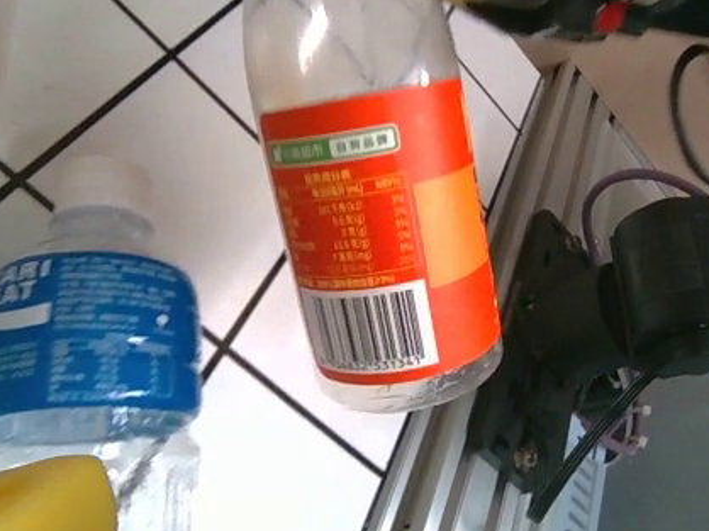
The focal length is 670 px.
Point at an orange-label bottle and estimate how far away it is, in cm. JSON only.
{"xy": [375, 167], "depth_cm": 16.3}
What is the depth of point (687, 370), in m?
0.352
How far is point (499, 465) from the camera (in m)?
0.367
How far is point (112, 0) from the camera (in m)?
0.301
